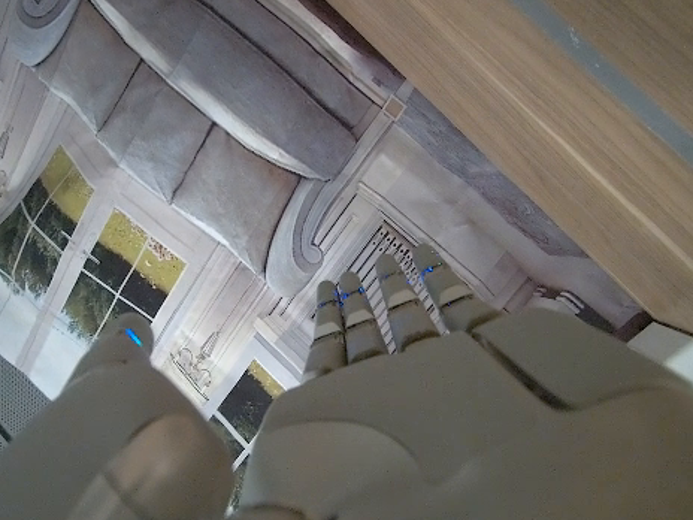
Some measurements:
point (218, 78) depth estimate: 50.4 centimetres
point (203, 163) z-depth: 52.2 centimetres
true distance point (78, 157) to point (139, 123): 14.8 centimetres
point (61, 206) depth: 54.5 centimetres
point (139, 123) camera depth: 52.1 centimetres
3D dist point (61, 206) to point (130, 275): 16.3 centimetres
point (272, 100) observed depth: 50.6 centimetres
